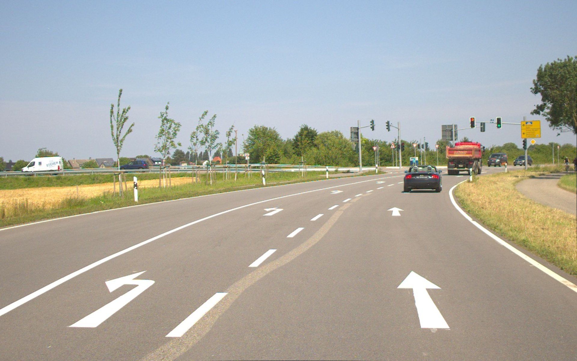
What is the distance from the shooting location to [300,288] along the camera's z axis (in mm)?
12012

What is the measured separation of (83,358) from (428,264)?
7.91 m

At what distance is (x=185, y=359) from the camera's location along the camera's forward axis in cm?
772

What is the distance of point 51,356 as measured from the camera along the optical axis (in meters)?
7.93

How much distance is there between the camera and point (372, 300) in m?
10.9

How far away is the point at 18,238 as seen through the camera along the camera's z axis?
19650 millimetres

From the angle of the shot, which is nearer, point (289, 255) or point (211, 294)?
point (211, 294)

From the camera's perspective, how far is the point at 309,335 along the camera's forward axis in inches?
344

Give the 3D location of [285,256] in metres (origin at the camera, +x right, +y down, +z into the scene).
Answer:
(-0.03, 1.22, 15.83)

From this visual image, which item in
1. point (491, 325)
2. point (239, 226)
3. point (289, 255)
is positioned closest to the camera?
point (491, 325)

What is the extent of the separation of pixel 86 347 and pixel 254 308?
2482 millimetres

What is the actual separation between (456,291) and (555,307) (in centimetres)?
167

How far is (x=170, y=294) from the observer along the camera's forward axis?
11.5 metres

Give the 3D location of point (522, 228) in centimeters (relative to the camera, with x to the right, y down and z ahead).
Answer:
(489, 107, 2137)

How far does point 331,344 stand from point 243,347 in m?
0.71

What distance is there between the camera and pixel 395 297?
11.2 m

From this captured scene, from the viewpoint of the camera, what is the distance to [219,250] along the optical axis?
17026mm

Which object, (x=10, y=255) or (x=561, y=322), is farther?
(x=10, y=255)

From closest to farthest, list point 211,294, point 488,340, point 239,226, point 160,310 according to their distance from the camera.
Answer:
point 488,340 < point 160,310 < point 211,294 < point 239,226

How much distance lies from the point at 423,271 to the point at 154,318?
16.8 feet

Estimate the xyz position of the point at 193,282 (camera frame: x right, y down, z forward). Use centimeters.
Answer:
(-114, 128, 1256)

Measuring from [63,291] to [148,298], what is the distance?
124 cm

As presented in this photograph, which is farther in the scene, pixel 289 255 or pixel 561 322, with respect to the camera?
pixel 289 255
